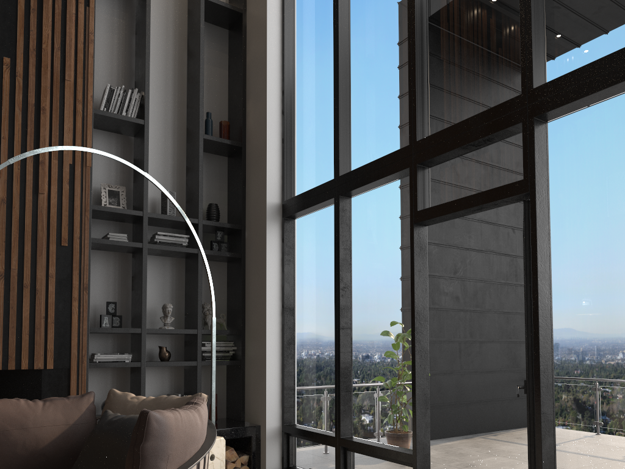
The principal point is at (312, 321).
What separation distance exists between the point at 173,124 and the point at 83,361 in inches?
98.2

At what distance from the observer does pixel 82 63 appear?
14.1 ft

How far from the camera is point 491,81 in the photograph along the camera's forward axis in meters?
3.16

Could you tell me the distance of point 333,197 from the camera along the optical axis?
14.1ft

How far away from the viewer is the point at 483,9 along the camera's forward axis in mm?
3224

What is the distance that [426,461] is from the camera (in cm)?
349

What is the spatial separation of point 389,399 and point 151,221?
8.91 ft

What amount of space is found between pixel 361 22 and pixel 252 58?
1.38m

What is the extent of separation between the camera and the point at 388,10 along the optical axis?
3951mm

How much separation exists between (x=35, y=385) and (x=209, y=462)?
5.00ft

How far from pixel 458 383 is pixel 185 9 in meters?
5.36

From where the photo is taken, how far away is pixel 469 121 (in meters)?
3.16

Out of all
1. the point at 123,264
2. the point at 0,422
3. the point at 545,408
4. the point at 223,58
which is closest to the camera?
the point at 545,408

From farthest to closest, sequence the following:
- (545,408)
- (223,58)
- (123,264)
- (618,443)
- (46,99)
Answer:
(223,58) > (123,264) > (46,99) > (545,408) > (618,443)

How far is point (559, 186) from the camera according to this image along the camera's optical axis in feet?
9.14

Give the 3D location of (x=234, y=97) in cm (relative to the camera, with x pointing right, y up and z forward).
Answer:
(-79, 227, 542)

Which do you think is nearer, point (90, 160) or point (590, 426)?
point (590, 426)

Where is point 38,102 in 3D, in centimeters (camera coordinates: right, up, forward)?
(-211, 169, 411)

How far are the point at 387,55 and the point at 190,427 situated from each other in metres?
3.04

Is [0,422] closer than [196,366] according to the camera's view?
Yes

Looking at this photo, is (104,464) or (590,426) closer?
(590,426)

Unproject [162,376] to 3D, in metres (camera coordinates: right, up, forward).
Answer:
(-1.42, -0.52, 5.04)

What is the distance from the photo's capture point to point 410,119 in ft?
11.7
